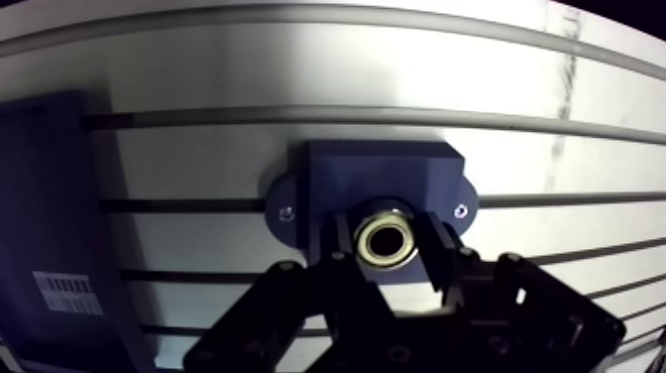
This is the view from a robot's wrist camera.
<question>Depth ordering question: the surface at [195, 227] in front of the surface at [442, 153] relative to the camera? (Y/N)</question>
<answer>N</answer>
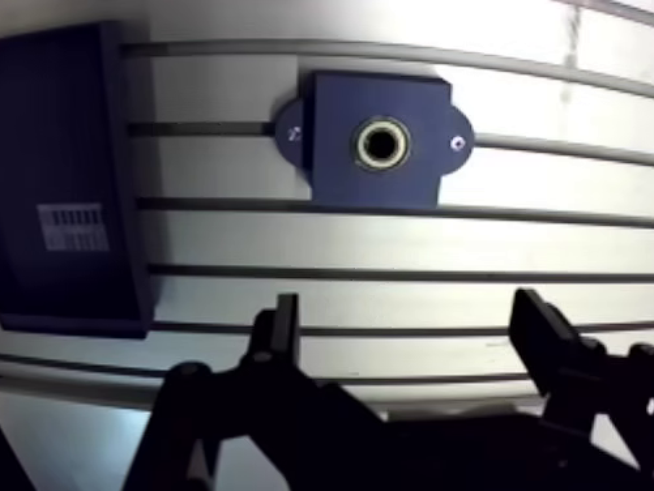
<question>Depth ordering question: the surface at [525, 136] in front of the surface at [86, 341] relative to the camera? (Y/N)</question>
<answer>Y</answer>
